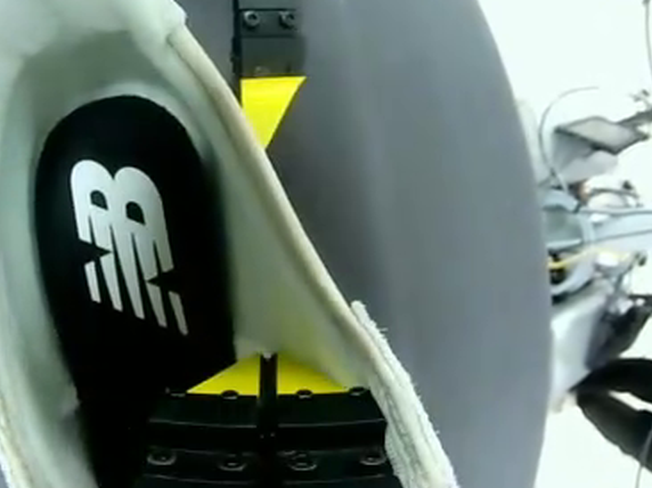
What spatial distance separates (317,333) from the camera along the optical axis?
0.354 feet

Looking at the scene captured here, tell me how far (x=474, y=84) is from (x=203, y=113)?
0.576 feet

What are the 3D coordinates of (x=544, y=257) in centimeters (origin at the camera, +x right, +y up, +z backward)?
(13.8, -1.1, -20.8)

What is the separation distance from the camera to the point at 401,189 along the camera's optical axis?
0.18 m

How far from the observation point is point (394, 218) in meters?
0.17

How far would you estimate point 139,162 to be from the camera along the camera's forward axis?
105mm

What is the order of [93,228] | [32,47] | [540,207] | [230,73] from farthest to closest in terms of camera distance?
[540,207] → [230,73] → [93,228] → [32,47]

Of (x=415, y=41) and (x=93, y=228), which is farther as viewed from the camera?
(x=415, y=41)

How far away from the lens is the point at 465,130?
19.2cm

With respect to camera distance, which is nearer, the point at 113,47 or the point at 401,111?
the point at 113,47

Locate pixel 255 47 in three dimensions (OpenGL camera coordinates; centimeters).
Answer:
(-2.0, 5.9, -10.0)

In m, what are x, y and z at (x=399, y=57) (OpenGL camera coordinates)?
(0.042, 0.098, -0.181)

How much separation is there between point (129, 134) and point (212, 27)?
8.6 cm

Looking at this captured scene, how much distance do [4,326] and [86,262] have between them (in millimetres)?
36

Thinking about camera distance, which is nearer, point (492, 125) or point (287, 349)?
point (287, 349)

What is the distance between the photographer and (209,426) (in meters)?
0.08

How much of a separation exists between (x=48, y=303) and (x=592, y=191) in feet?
3.98

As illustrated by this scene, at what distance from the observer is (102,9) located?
59 millimetres

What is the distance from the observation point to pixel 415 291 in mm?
178

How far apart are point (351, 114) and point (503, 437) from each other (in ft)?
0.69

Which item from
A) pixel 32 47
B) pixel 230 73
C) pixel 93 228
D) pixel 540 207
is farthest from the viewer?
pixel 540 207

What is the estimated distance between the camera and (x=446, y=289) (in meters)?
0.18

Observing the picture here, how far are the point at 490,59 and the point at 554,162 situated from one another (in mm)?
739
